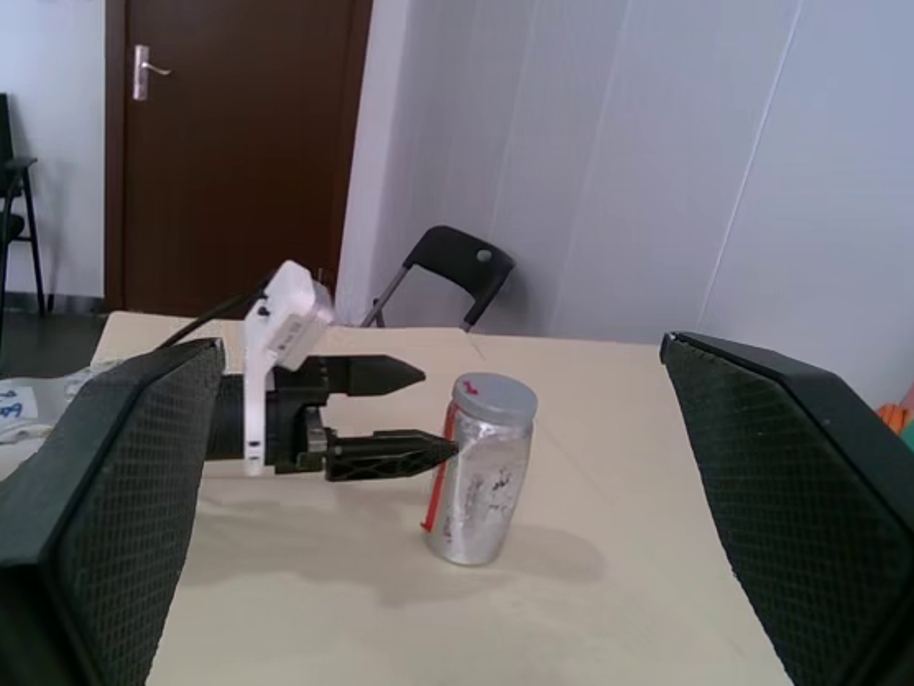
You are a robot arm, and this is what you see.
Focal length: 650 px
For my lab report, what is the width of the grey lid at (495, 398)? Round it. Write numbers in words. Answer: five centimetres
